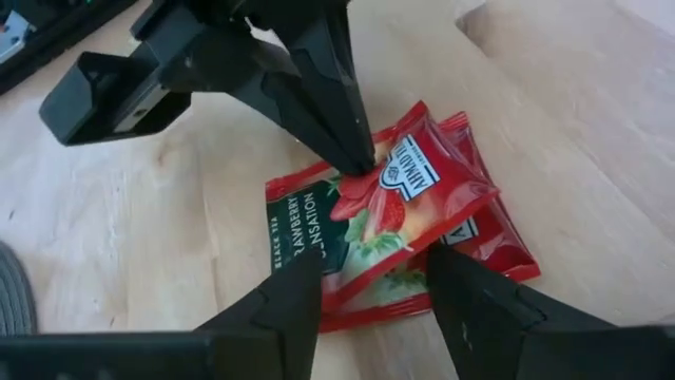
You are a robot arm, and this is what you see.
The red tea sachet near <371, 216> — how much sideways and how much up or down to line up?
0.0 centimeters to the left; 1.0 centimeters up
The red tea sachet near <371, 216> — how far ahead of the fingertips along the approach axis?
0.5 centimeters
